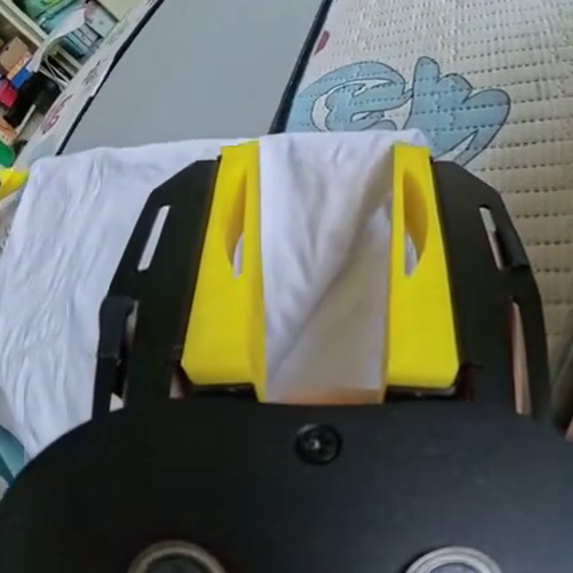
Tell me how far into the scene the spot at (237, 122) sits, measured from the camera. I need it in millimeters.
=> about 398 mm
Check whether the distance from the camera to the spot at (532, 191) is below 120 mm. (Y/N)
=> N
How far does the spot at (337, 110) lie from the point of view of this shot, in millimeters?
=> about 327 mm
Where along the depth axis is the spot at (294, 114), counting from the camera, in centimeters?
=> about 36 cm
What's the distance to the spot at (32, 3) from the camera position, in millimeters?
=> about 2096 mm
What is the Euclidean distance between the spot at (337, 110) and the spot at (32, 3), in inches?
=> about 135 in
